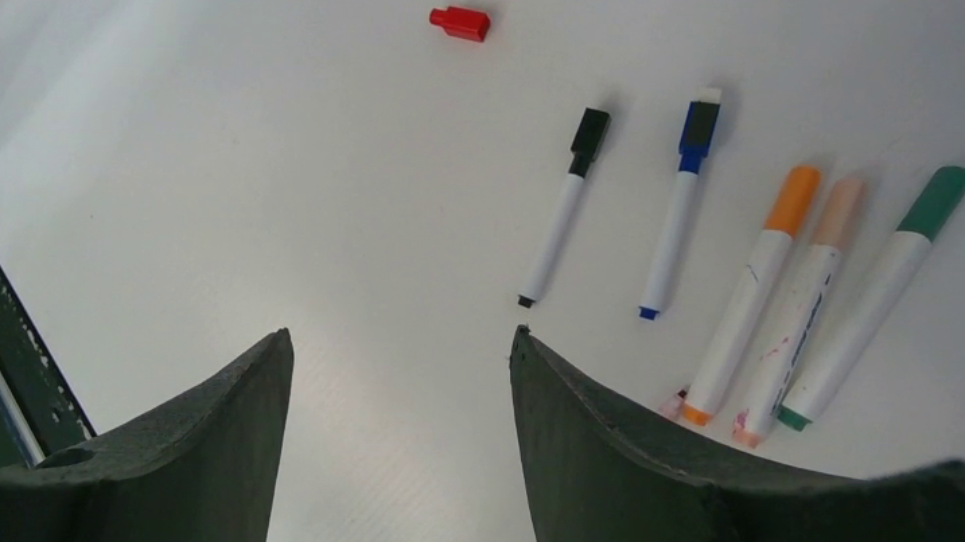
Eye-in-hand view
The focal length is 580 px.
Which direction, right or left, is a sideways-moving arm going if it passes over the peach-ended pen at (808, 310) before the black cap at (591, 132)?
Left
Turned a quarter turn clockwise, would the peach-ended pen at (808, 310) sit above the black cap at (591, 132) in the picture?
No
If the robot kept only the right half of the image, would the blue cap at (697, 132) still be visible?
Yes
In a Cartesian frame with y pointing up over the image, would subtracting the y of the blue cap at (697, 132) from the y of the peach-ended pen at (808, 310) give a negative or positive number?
Negative
